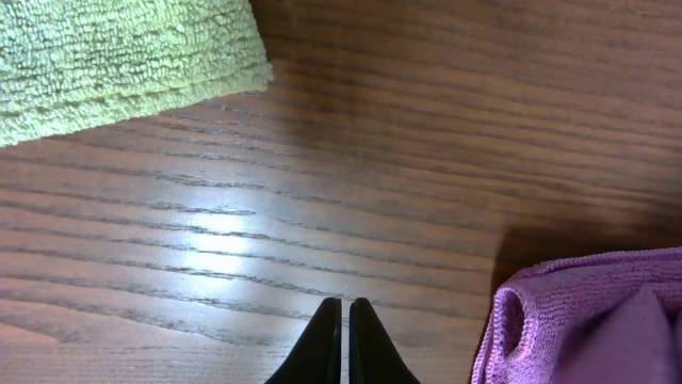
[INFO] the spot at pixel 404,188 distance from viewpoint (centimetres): 14.9
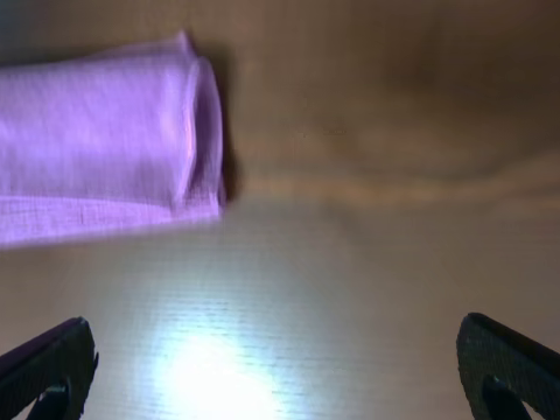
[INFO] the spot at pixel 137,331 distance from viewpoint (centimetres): 23.5
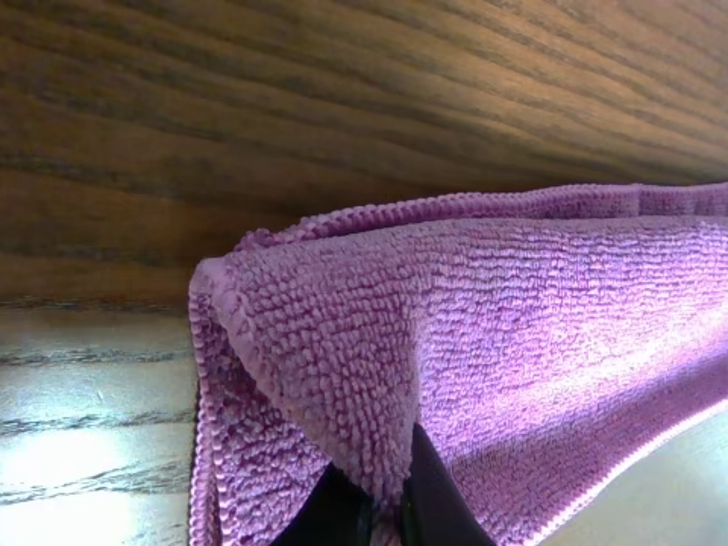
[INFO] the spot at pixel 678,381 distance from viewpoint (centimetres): 20.3
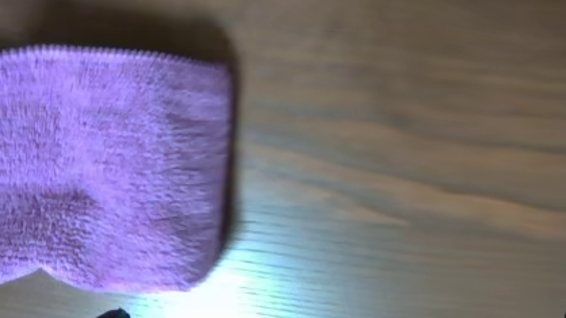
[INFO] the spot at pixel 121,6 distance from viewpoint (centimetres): 23.8
